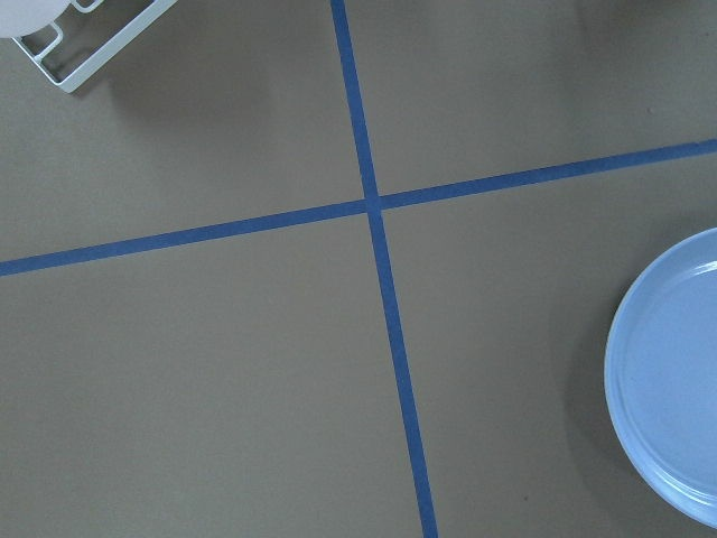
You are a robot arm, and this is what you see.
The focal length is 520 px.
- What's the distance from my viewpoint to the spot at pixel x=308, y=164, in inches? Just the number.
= 14.6
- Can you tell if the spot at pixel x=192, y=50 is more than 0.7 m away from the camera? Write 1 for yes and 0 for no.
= 0
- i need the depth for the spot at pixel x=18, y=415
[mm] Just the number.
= 365
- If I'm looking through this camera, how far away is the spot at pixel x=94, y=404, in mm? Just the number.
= 364
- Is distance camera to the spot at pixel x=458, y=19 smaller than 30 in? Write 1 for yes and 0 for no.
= 1
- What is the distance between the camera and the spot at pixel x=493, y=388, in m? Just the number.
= 0.360
